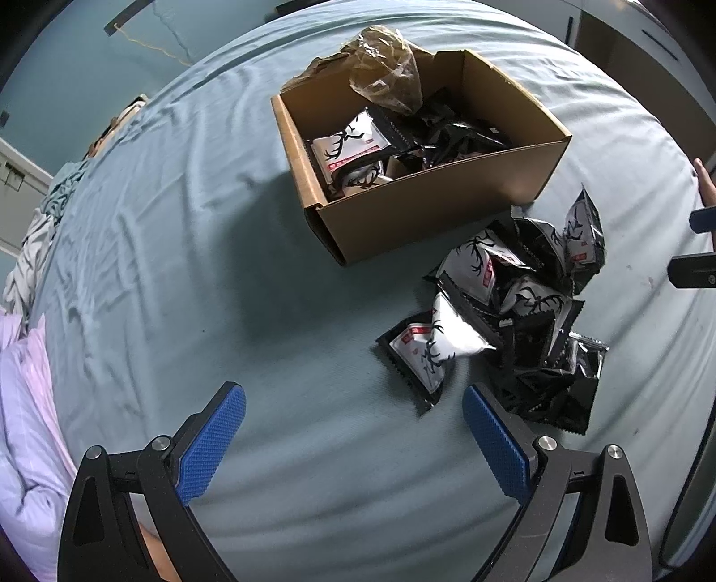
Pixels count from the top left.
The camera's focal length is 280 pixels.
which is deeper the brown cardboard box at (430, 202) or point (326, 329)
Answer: point (326, 329)
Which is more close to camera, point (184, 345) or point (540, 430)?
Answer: point (540, 430)
